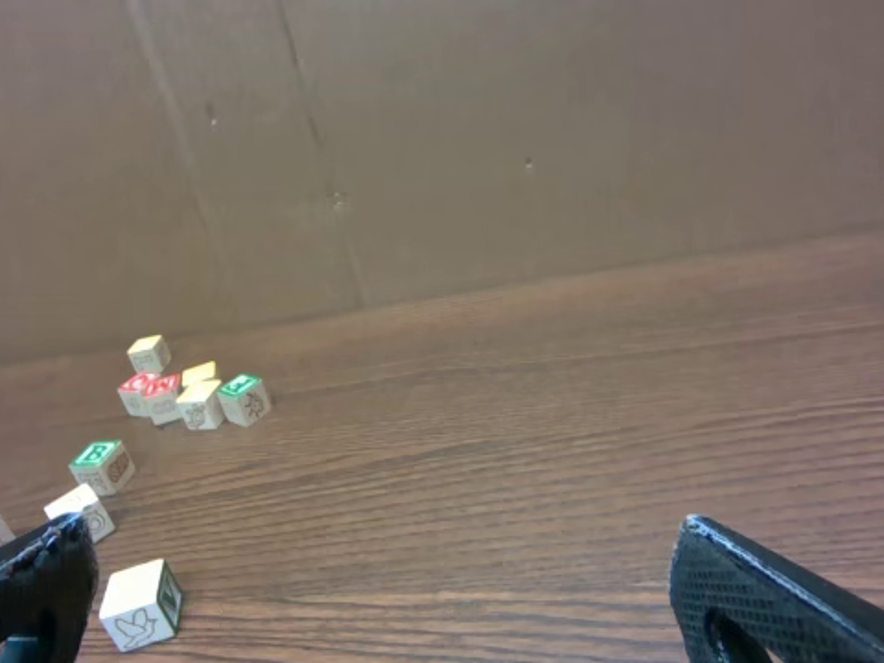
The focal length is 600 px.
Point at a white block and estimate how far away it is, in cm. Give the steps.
Location: (140, 603)
Endpoints: (99, 619), (181, 592)
Size in pixels = √((181 − 99)² + (619 − 592)²) = 86 px
Actual size ≈ 4.3 cm
Depth = focal length × actual size ÷ size in pixels = 600 × 4.3 ÷ 86 = 30.0 cm
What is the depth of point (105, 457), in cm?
44.3
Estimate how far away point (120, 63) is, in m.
0.574
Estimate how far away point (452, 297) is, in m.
0.620
